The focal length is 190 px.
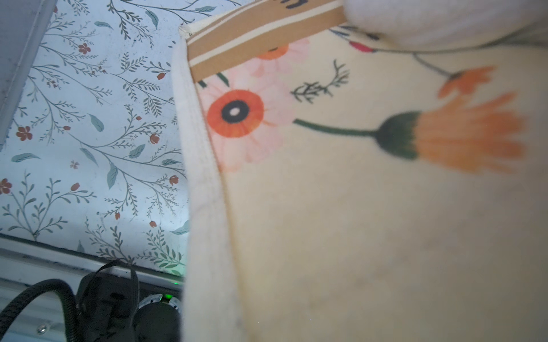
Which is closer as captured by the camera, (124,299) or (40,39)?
(124,299)

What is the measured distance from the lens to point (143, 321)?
21.0 cm

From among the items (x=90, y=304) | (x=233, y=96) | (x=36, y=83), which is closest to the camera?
(x=233, y=96)

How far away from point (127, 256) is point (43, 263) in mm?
96

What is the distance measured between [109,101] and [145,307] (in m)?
0.240

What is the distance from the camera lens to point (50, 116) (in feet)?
0.787

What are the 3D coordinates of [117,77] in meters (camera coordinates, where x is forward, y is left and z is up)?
(0.251, 0.191, 0.113)

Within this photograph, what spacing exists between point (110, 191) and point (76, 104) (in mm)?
115

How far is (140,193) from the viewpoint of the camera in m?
0.242

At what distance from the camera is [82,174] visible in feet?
0.780

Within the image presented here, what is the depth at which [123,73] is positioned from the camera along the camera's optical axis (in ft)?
0.828

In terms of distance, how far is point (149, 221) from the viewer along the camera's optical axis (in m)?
0.240

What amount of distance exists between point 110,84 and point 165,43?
8.8 centimetres

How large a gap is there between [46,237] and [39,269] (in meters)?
0.035

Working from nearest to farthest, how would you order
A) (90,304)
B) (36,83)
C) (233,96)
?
(233,96)
(90,304)
(36,83)

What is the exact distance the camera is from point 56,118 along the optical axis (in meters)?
0.240

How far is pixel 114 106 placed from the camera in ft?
0.813

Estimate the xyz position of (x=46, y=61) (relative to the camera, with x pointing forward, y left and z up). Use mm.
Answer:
(245, 279, 130)

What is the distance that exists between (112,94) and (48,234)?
6.98 inches

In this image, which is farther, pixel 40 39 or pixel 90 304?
pixel 40 39

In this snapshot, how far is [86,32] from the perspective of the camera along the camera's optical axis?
0.252 meters

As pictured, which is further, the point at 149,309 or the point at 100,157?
the point at 100,157

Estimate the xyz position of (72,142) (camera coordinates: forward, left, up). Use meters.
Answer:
(0.240, 0.239, 0.031)
